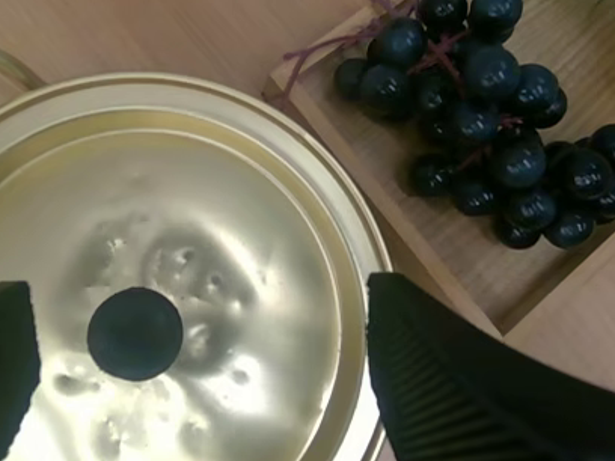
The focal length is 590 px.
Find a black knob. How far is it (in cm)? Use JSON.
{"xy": [134, 333], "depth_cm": 15.9}
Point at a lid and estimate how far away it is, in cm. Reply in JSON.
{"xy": [231, 267], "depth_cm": 19.2}
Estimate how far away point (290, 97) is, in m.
0.262
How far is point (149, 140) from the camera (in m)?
0.201
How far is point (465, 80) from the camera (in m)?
0.232
